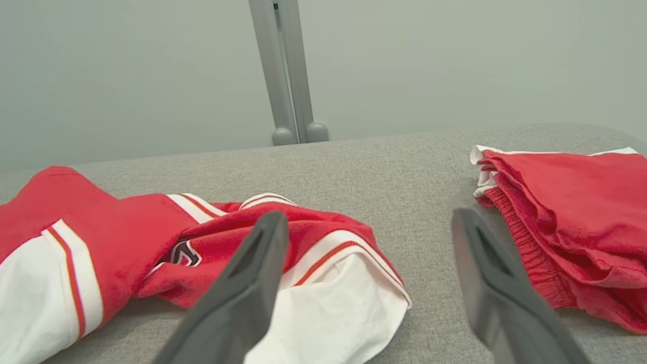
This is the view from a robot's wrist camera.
Query: Range to the spot at pixel 140,263 in millimetres? Tell me briefly.
Result: About 252 mm from the camera.
Query: What distance separates the spot at pixel 638,39 from the camera in millimetres? Answer in a sentence.
Result: I'd say 666 mm.
Query: Can you tell me whether the spot at pixel 57,116 or the spot at pixel 43,273 is closer to the camera? Answer in a sentence.
Result: That would be the spot at pixel 43,273.
Query: Depth check: is the spot at pixel 126,228 in front of the spot at pixel 219,108 from the camera's point of view? (yes/no)
Result: Yes
Query: What's the distance to the spot at pixel 577,75 from the camera position in millimetres? Tell me briefly.
Result: About 698 mm.
Query: Calculate the distance from the spot at pixel 638,39 to the spot at pixel 126,228. In millimetres, please. Tell me briefly.
Result: ~825 mm
Query: Report the point-to-point distance between the spot at pixel 577,75 and the spot at pixel 57,116. In millimetres, please. Tell me briefly.
Result: Roughly 900 mm in a straight line.
